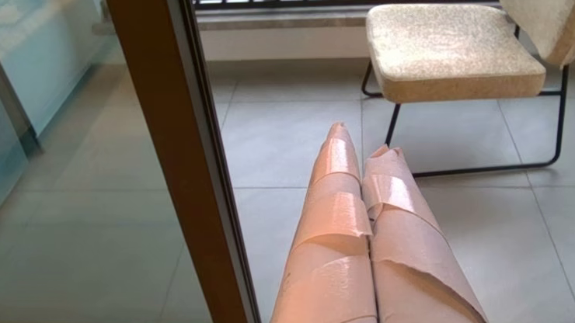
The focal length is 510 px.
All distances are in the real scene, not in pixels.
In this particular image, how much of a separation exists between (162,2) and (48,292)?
798 mm

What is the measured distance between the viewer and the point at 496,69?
1585mm

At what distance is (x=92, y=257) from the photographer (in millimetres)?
1081

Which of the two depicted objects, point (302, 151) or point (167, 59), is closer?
point (167, 59)

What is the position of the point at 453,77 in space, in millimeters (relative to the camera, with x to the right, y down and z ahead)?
(519, -260, 1569)

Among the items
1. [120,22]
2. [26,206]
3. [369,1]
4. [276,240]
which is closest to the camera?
[120,22]

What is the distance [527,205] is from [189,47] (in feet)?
4.49

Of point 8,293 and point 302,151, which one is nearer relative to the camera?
point 8,293

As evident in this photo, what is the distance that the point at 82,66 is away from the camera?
2.586ft

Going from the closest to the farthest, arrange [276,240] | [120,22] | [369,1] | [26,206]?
[120,22] → [26,206] → [276,240] → [369,1]

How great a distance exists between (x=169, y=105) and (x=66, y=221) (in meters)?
0.39

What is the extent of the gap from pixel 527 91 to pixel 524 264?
549 mm

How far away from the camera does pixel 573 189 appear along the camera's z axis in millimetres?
1712

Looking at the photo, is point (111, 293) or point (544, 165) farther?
point (544, 165)

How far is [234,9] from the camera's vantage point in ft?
7.99

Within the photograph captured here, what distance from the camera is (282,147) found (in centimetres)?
204.8

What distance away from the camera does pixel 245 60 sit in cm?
248.3

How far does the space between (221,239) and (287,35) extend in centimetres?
157.7

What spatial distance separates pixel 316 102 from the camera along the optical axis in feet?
7.37

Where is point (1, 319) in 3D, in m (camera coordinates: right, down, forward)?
(-0.701, 0.389, 1.242)

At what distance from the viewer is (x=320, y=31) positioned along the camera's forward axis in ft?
7.69

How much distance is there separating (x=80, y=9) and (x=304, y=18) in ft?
5.50

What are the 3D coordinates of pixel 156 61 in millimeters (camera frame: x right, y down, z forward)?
(-186, -142, 754)
